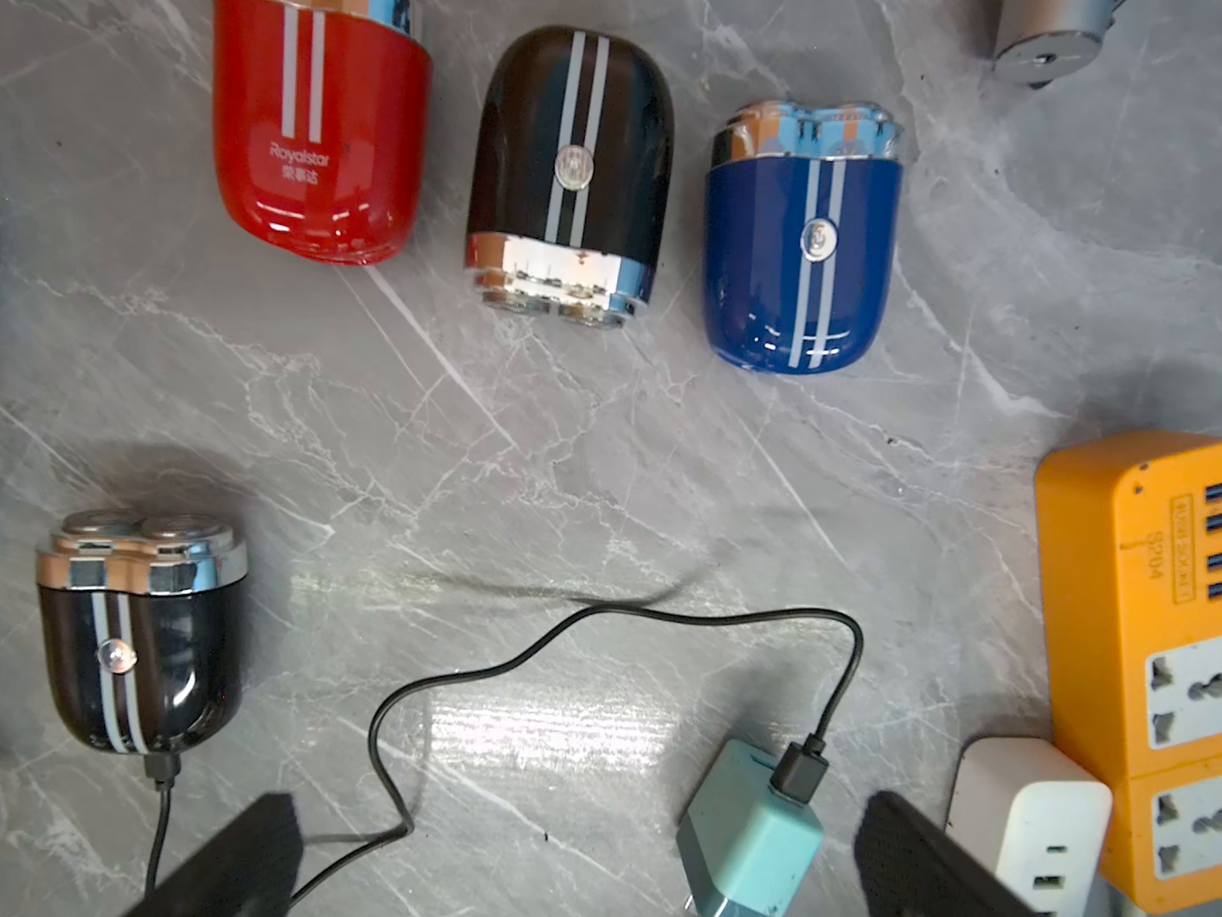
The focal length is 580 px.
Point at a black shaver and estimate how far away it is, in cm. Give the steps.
Position in the image: (138, 642)
Edges: (130, 752), (145, 516)
Apparent size = sqrt((145 - 130)^2 + (752 - 516)^2) = 236 px
Physical size ≈ 6.9 cm
Distance = focal length * physical size / apparent size = 580 * 6.9 / 236 = 17.0 cm
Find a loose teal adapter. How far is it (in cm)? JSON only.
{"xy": [750, 839], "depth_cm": 18.8}
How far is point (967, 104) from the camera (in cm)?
18.9
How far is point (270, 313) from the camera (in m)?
0.189
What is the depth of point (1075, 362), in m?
0.206
